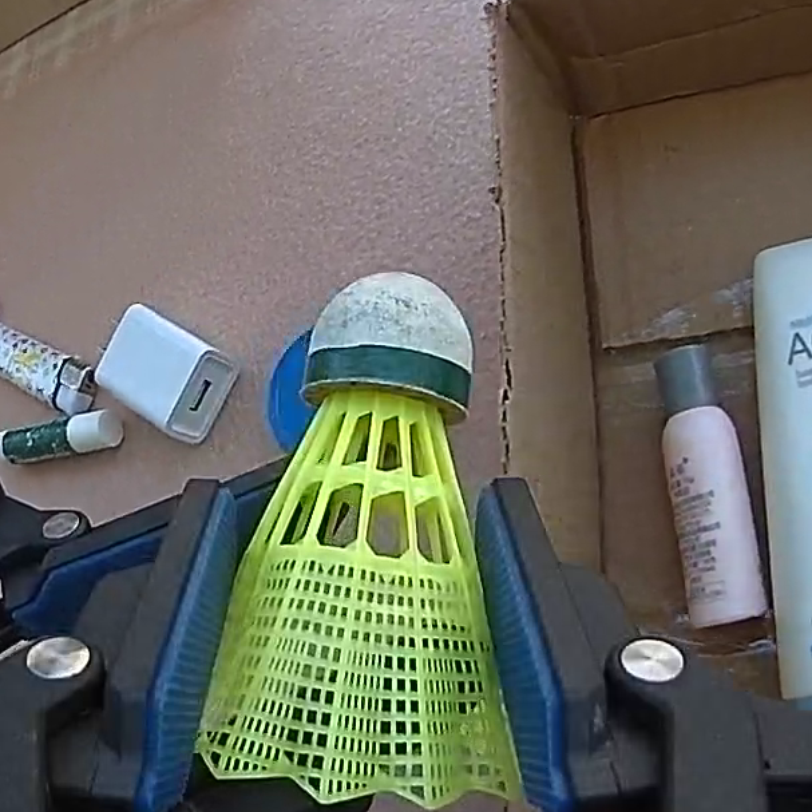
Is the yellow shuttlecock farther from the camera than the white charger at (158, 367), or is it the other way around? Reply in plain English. Out of the yellow shuttlecock and the white charger at (158, 367), the one further from the camera is the white charger.
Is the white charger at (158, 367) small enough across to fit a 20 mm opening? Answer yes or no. no
